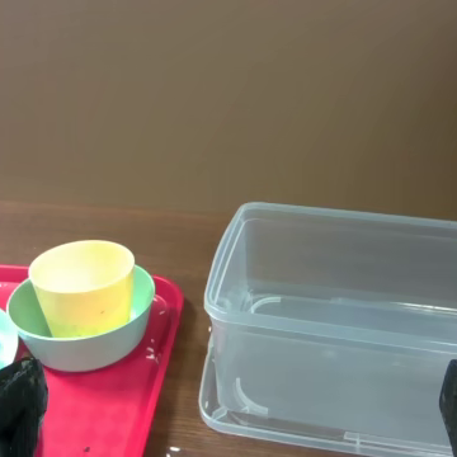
Operator: The green bowl at pixel (x=83, y=353) would vanish from the frame earliest under a pan in which direction, right or left?
1. right 2. left
Robot: 1.
Operator: Should an alarm that triggers when the yellow cup at pixel (x=83, y=272) is right of the gripper in the camera view stay silent?
1. no 2. yes
Robot: 2.
